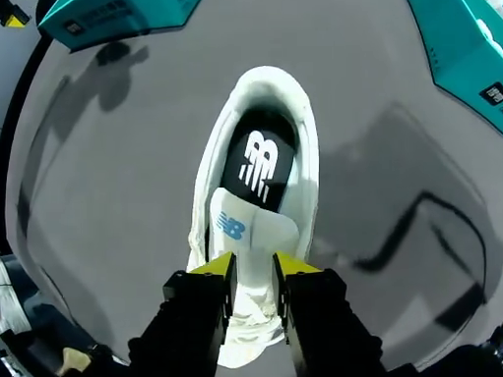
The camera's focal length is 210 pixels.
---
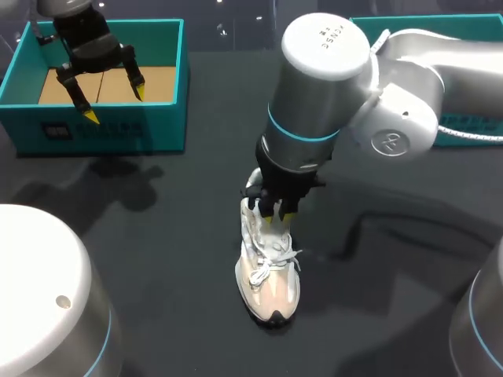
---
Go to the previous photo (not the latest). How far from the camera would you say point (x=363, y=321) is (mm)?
About 200 mm.
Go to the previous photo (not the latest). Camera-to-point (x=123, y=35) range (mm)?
About 258 mm.
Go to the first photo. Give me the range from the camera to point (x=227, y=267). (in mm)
About 91 mm.
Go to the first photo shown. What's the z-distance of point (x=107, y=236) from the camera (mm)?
About 242 mm.
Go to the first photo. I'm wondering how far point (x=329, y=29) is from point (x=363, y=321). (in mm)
About 402 mm.
